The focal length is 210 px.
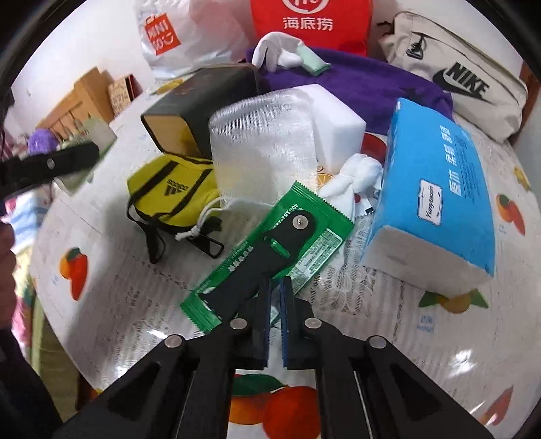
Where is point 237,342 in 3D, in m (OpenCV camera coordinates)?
(-0.014, 0.043, 0.070)

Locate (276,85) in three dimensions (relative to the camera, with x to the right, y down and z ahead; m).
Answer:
(0.001, -0.173, 0.206)

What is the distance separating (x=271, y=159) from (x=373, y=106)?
17.7cm

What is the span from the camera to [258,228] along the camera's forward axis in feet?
0.46

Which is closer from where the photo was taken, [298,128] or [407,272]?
[407,272]

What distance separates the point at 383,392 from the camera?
0.133 ft

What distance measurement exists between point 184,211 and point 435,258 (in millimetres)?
162

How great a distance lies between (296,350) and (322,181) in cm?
13.1

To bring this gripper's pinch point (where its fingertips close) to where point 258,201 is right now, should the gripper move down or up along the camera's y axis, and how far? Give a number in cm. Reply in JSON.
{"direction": "up", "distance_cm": 5.8}

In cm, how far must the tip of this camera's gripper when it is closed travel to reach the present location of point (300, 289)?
1.6

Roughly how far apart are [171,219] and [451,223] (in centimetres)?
17.5

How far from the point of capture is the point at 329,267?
135 millimetres

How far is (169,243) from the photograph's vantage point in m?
0.15

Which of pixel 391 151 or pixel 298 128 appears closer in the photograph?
pixel 391 151

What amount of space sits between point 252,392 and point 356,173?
0.562 feet

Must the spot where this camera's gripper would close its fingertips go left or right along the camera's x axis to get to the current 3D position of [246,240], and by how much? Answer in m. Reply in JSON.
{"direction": "left", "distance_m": 0.020}

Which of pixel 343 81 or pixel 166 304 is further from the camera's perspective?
pixel 343 81

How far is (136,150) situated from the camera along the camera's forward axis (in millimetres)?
227

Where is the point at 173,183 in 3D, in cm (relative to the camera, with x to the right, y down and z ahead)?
(-8.9, -4.1, 16.4)

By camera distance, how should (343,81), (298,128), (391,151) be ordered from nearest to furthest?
(391,151), (298,128), (343,81)

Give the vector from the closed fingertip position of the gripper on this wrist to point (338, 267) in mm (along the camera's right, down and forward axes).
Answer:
(42, -11, 6)

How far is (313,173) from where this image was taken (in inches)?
6.19

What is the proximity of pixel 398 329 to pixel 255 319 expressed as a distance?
100mm

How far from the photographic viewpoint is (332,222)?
0.462 feet

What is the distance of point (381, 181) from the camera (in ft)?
0.45

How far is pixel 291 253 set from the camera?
0.13 meters

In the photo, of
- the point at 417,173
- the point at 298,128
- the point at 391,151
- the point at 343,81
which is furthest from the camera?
the point at 343,81
